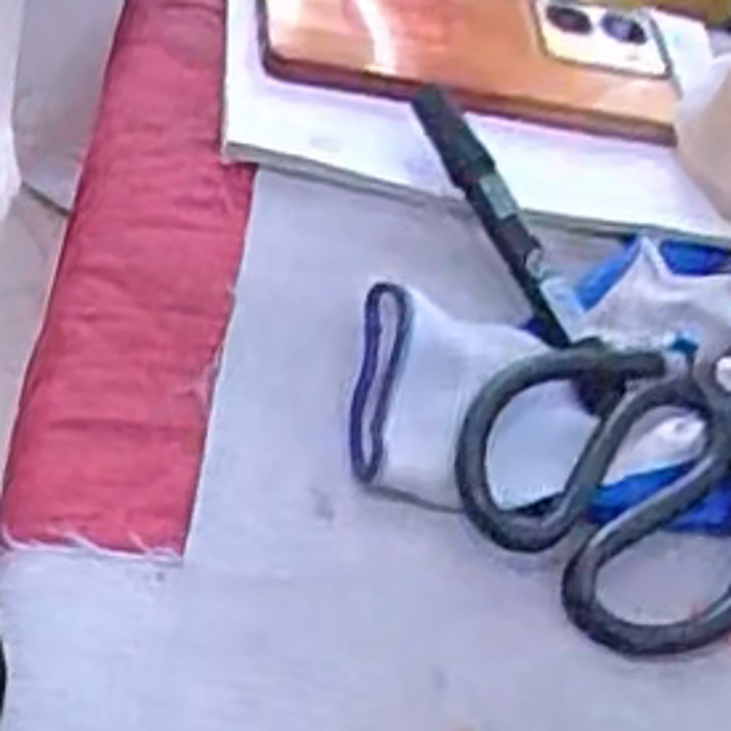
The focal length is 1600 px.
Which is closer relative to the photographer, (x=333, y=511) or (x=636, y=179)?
(x=333, y=511)

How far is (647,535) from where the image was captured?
48.2 centimetres

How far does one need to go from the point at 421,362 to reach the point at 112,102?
15.9 centimetres

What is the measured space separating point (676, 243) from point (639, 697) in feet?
0.604

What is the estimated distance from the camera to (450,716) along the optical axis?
1.407 ft

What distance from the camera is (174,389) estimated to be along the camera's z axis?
1.568 feet

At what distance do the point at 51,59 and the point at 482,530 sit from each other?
92.9 centimetres

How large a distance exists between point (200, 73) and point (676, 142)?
17.2 centimetres

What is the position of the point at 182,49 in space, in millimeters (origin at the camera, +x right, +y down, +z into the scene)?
(-68, -116, 600)

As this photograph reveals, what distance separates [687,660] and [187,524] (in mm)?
147

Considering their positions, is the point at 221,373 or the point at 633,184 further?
the point at 633,184

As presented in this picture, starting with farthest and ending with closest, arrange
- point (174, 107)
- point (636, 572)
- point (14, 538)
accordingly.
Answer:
point (174, 107)
point (636, 572)
point (14, 538)

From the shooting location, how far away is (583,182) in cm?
58.1

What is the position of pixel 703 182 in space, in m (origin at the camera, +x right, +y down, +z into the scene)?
(0.117, -0.063, 0.588)

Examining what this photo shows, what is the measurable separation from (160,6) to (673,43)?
19.9cm

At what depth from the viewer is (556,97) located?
0.604m

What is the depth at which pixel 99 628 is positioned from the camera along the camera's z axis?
16.11 inches

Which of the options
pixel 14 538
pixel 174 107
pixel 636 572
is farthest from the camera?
pixel 174 107

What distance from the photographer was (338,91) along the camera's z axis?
0.582 m

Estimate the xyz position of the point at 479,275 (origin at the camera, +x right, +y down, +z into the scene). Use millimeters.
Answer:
(36, -29, 530)

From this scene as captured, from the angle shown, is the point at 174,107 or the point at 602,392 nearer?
the point at 602,392

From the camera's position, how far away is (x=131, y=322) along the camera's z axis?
48.9cm

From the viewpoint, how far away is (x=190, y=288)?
0.503m
